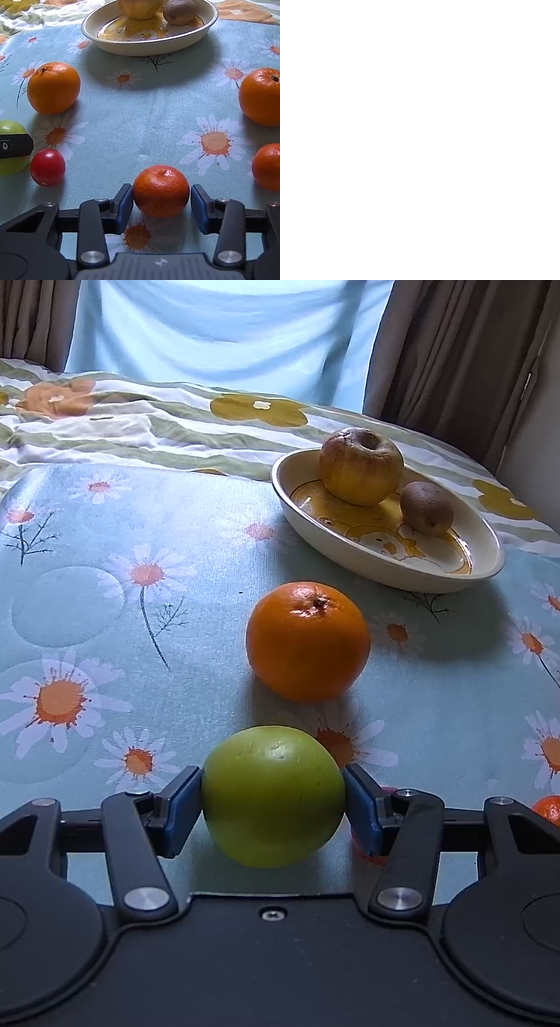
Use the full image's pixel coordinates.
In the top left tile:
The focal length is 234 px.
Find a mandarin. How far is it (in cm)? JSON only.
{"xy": [161, 190], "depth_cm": 12.8}
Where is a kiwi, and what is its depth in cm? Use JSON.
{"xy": [179, 10], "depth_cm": 30.4}
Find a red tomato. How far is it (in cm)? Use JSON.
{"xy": [48, 167], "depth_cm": 17.1}
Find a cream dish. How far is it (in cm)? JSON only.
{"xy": [107, 45], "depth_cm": 26.4}
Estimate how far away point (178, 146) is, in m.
0.20
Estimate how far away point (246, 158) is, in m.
0.18
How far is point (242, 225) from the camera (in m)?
0.07
